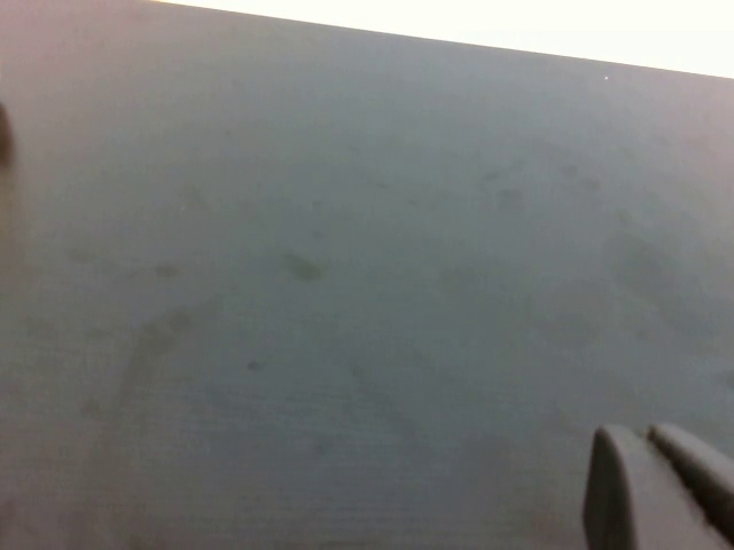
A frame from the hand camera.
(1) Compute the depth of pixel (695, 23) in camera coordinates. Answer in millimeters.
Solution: 585 millimeters
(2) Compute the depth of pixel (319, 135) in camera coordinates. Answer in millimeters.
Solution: 439 millimeters
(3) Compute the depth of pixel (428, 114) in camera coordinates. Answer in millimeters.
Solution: 480 millimeters
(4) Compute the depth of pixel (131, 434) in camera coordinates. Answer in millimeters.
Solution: 269 millimeters
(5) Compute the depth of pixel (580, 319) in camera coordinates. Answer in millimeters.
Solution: 356 millimeters
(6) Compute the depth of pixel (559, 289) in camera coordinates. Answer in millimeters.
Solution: 370 millimeters
